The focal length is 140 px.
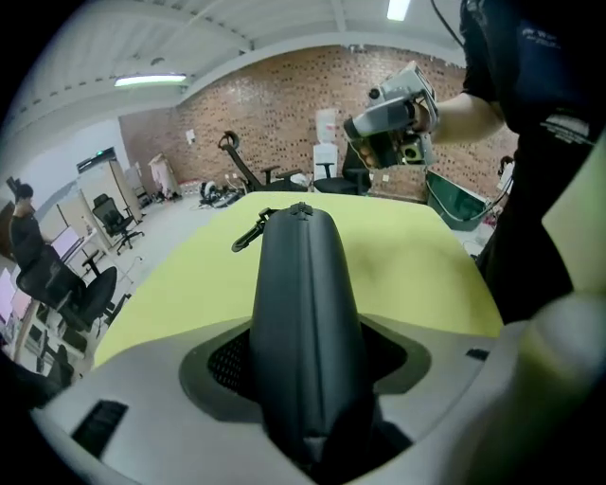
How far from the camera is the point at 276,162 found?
2.376m

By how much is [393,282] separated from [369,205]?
240 millimetres

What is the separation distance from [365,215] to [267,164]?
2.687 m

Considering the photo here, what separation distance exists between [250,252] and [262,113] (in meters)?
2.812

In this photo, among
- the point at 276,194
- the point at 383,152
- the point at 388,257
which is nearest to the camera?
the point at 383,152

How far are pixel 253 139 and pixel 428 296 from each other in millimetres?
3048

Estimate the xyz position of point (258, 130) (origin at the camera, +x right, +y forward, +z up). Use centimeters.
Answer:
(-80.9, 206.7, 200.4)

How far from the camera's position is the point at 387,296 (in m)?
0.166

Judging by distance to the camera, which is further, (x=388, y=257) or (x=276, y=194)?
(x=276, y=194)

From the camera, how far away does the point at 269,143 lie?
218.6 centimetres

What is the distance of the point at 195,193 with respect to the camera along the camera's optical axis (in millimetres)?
3168

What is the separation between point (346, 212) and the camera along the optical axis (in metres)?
0.333

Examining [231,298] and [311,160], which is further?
[311,160]

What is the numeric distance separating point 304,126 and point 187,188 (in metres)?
3.388

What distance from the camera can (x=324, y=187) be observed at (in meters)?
1.468

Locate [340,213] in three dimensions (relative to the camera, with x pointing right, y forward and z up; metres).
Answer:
(0.084, 0.331, 0.072)

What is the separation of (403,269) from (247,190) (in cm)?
140.9

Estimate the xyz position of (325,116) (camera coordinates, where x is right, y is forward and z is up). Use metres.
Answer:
(0.266, 1.508, 1.689)

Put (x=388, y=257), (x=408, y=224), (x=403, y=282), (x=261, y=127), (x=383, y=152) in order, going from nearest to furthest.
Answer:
(x=383, y=152) → (x=403, y=282) → (x=388, y=257) → (x=408, y=224) → (x=261, y=127)

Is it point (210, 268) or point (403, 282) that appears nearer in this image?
point (403, 282)

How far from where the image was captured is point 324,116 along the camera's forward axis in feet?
4.975

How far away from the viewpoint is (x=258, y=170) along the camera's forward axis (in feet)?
8.404

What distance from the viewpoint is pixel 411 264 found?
0.658ft
